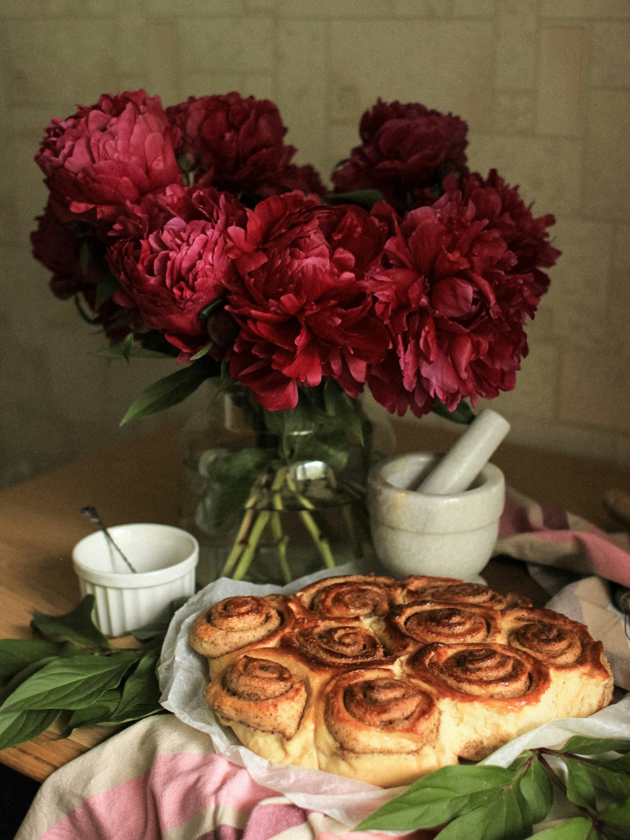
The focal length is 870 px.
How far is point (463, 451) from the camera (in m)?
0.692
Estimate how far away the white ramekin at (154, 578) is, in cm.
66.9
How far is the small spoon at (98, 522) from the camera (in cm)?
72.5
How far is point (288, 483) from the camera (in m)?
0.736
